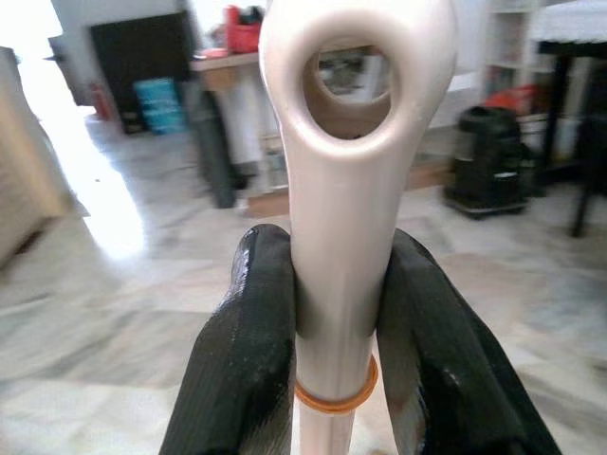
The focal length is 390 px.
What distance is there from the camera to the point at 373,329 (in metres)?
0.092

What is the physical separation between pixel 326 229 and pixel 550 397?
44.18 inches

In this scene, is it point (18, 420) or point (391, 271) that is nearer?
point (391, 271)

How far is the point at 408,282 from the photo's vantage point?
0.073 meters

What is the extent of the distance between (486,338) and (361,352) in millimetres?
37

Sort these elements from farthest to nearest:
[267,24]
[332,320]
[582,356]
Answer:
1. [582,356]
2. [332,320]
3. [267,24]

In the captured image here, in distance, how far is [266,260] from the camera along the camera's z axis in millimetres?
78

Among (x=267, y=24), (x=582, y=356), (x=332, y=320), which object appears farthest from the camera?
(x=582, y=356)

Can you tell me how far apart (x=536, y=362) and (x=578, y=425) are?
0.155 metres

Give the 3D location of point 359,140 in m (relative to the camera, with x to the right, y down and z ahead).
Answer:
(0.008, -0.014, 0.062)

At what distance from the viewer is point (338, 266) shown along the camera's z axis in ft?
0.242

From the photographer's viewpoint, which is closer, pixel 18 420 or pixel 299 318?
pixel 299 318

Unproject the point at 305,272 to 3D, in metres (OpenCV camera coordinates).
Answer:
(0.000, 0.009, 0.078)

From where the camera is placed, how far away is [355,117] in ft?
0.232

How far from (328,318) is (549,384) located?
1120 mm

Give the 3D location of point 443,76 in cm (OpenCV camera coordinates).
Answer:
(2.1, -2.3, 6.1)

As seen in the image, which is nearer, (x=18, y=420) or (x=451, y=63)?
(x=451, y=63)

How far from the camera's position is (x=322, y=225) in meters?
0.069

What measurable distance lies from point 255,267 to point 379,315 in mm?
30

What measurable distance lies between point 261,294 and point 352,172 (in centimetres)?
2.6

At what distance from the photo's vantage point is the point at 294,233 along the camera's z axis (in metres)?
0.078

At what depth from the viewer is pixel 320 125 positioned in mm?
70

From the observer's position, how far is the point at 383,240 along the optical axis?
2.89 inches
